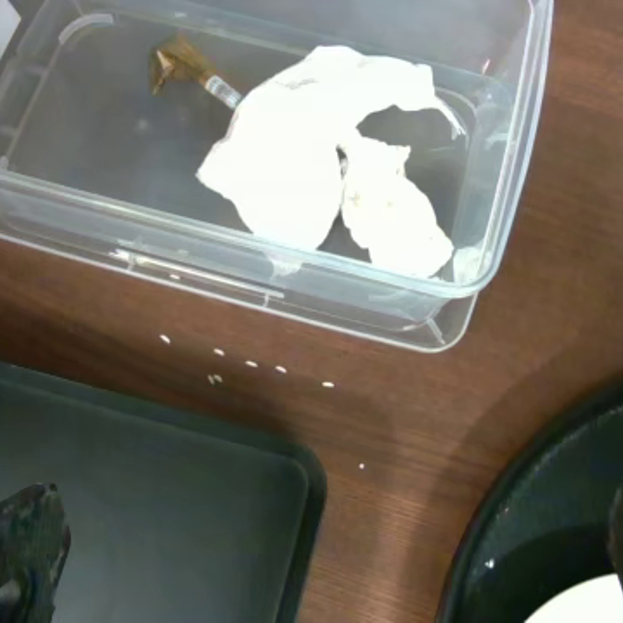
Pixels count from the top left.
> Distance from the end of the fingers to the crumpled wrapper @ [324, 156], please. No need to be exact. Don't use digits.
two hundred fifty-eight millimetres
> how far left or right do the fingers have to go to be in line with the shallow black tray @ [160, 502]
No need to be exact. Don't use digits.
left by one hundred millimetres
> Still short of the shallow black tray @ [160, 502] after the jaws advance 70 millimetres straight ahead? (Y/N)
Y
